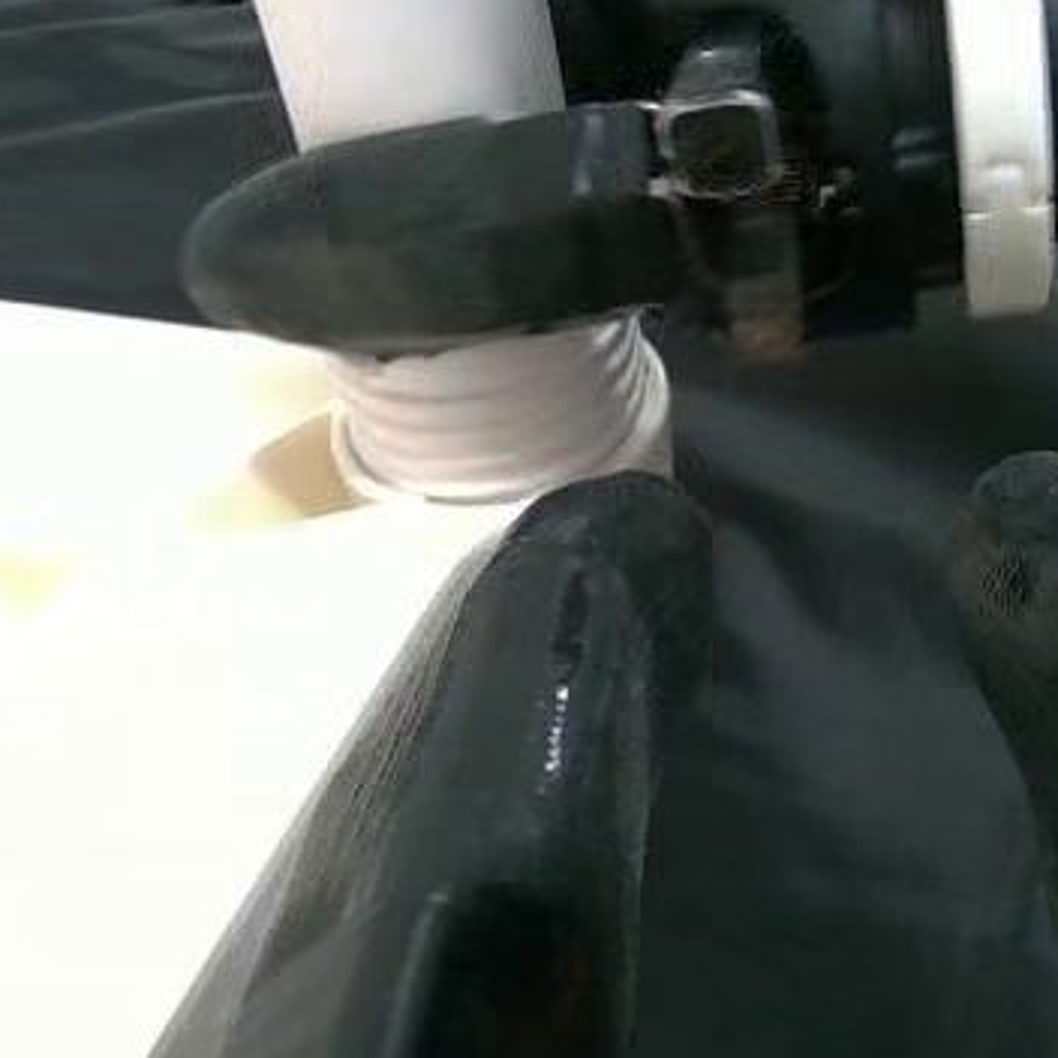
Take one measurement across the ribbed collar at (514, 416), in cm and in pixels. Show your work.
True size ≈ 5.2 cm
Endpoints: (330, 443), (670, 395)
Size in pixels = √((670 − 330)² + (443 − 395)²) = 343 px
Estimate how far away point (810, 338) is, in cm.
15.0
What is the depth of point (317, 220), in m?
0.132
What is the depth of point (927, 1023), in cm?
15.5
